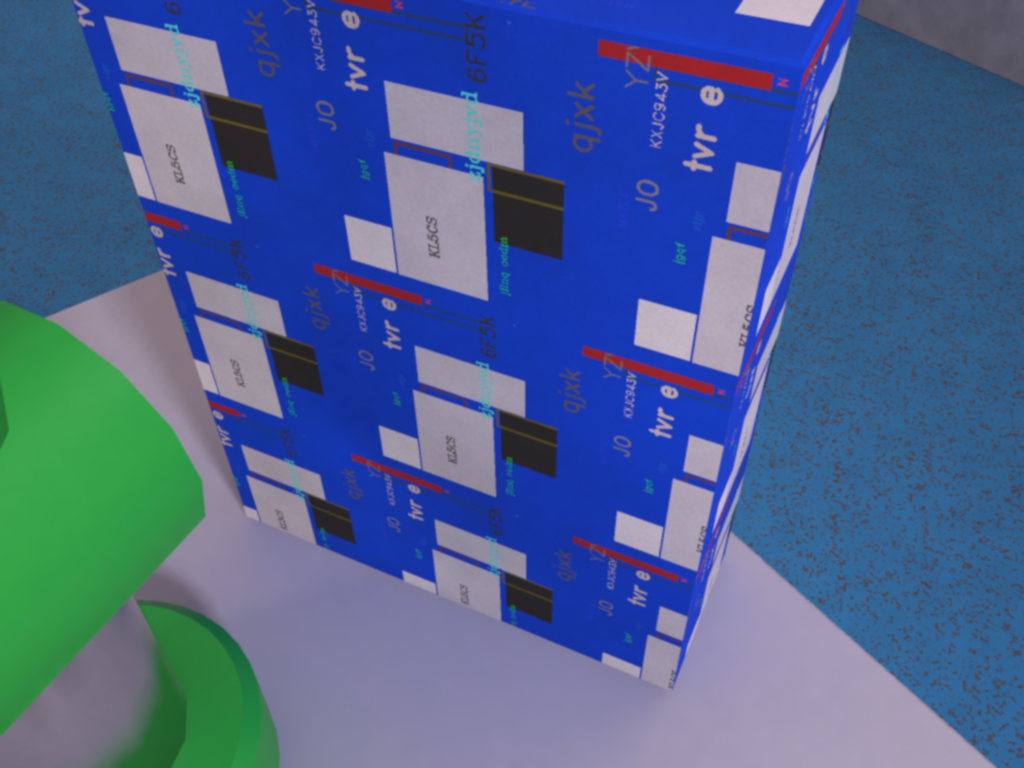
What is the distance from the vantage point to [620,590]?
10.72 inches

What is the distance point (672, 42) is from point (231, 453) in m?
0.214

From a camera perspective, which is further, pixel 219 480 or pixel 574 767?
pixel 219 480

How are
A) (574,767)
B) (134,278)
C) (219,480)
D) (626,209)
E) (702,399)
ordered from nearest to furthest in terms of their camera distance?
1. (626,209)
2. (702,399)
3. (574,767)
4. (219,480)
5. (134,278)

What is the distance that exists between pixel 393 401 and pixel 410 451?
1.9cm

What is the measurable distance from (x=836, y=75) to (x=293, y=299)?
13.8 cm

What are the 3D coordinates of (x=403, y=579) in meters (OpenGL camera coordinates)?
(-0.036, -0.065, -0.325)

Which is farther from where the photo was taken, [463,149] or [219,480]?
[219,480]

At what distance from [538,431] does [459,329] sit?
33mm

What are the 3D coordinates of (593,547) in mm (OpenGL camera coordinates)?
(22, -44, -264)

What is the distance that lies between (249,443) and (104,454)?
12.6cm

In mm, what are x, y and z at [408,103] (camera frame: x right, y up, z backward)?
(-20, 55, -192)

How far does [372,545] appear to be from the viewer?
31.9cm

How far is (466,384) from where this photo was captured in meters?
0.242

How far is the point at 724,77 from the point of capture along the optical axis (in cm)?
16.0

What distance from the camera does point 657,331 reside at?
0.203 metres

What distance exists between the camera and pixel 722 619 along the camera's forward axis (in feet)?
1.031

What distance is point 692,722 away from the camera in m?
0.290

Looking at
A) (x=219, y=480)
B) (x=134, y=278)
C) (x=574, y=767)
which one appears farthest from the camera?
(x=134, y=278)

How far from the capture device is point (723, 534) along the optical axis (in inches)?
11.72

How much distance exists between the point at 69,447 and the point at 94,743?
0.077 metres

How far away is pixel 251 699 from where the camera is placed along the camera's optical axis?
262 mm

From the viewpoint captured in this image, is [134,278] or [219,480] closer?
[219,480]
